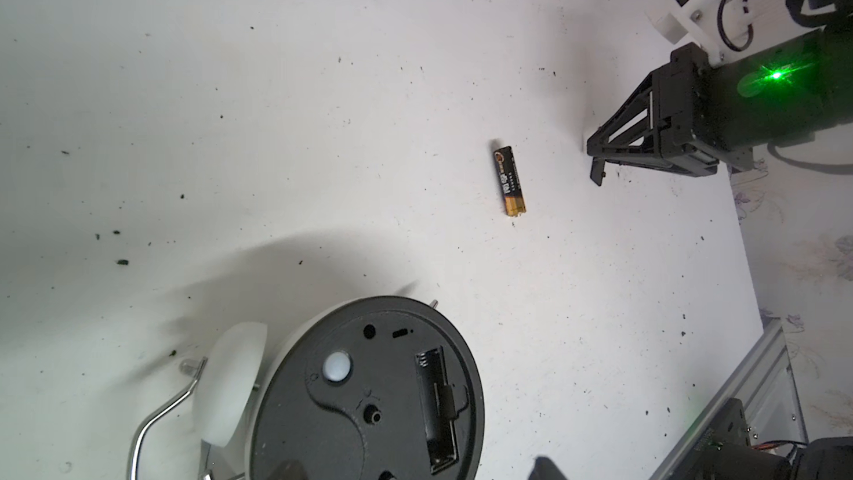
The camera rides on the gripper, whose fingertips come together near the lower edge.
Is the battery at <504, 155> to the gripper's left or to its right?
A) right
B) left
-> A)
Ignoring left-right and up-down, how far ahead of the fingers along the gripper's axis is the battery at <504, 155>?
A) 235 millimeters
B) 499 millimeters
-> A)
